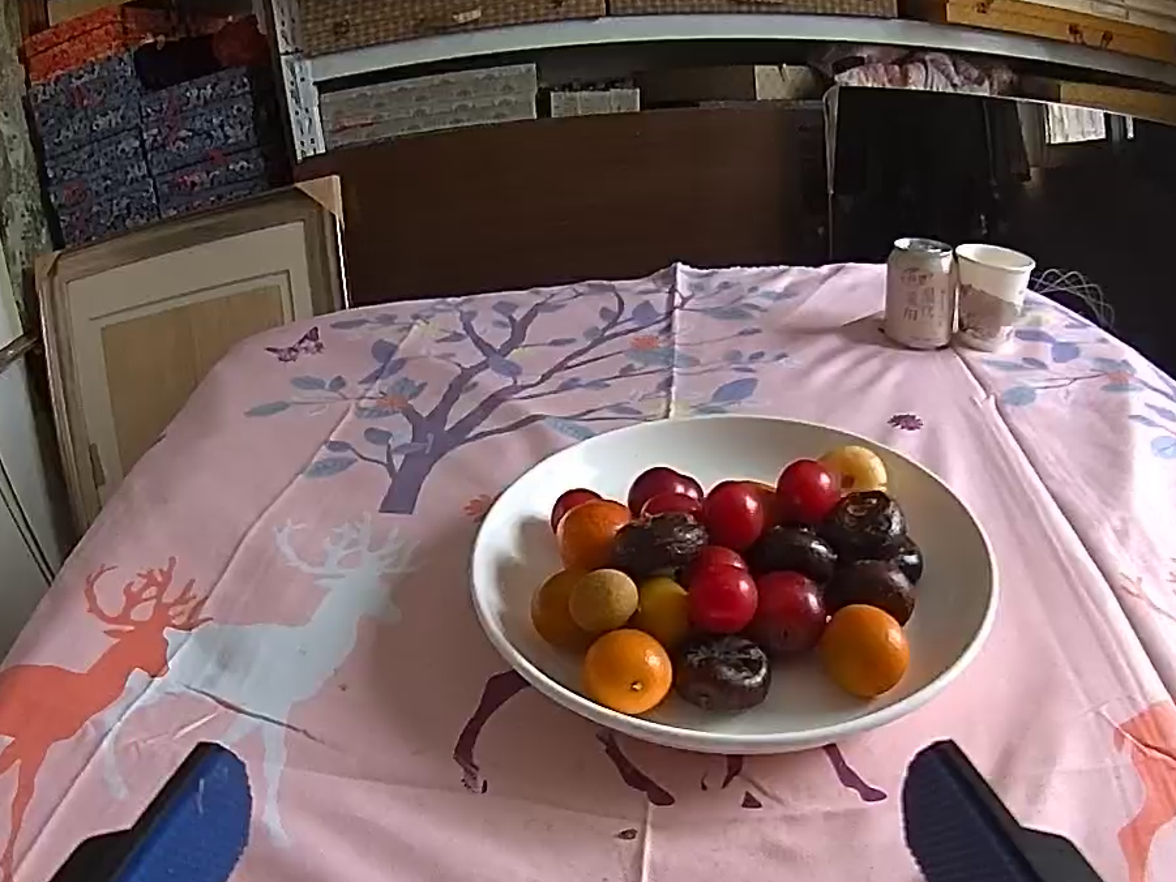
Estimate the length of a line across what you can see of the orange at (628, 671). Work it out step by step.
Physical size ≈ 3.5 cm
Edges: (582, 671), (671, 671)
Size in pixels = 671 - 582 = 89 px
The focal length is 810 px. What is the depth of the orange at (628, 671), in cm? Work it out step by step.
Distance = focal length * physical size / size in pixels = 810 * 3.5 / 89 = 31.9 cm
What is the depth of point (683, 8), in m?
1.18
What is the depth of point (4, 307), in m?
1.26
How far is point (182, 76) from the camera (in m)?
1.32
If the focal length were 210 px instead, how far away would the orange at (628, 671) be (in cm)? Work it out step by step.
Distance = focal length * physical size / size in pixels = 210 * 3.5 / 89 = 8.3 cm
